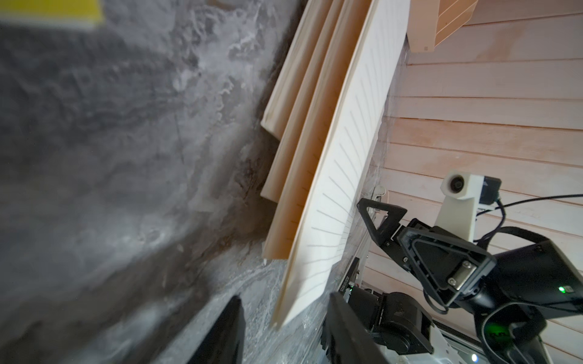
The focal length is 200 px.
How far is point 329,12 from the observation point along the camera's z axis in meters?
0.10

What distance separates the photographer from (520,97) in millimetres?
426

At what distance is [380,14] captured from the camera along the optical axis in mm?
97

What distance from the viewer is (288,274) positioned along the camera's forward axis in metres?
0.08

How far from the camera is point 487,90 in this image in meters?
0.45

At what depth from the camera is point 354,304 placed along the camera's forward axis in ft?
1.34

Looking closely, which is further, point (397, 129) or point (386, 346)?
point (397, 129)

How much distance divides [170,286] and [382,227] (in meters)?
0.31

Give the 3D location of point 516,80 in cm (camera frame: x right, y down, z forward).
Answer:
(47.8, -20.5, 42.2)

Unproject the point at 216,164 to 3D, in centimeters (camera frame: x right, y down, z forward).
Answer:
(-2.8, -0.8, 8.2)

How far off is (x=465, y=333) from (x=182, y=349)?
82.0 centimetres

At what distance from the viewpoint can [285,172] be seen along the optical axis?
9.3 centimetres

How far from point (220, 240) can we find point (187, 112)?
5.3 centimetres

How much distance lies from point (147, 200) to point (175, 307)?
0.04m

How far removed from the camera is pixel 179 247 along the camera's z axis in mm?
76

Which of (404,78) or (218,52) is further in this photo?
(404,78)

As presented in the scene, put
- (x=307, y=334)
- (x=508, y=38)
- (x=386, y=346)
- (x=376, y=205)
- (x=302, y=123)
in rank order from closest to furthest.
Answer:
(x=302, y=123) → (x=307, y=334) → (x=376, y=205) → (x=386, y=346) → (x=508, y=38)

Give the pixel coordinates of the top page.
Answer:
(341, 173)
